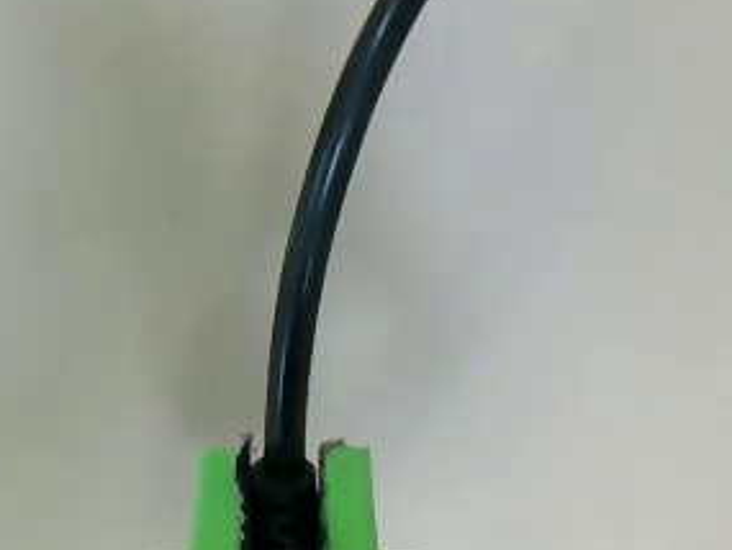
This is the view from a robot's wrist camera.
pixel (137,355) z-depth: 227 mm.
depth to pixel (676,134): 234 mm.
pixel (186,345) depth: 229 mm.
